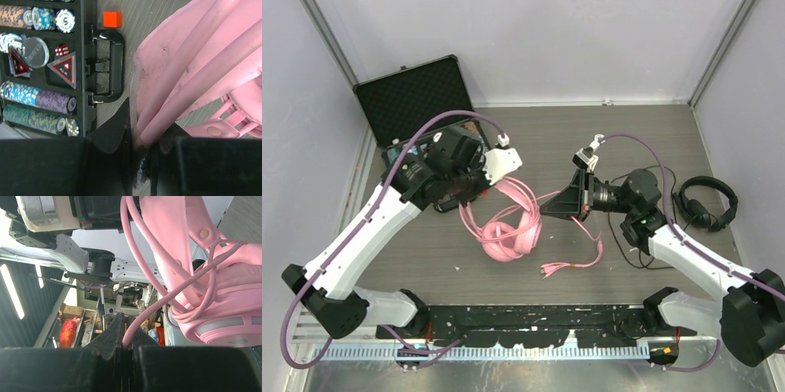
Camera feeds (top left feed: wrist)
**Question:** check: width of the small red cube located at [112, 18] < 0.9 inches?
**Answer:** no

**Question:** I want to know how far the small red cube located at [112, 18] is from the camera. [inches] Leave out the unit.
**Answer:** 15.1

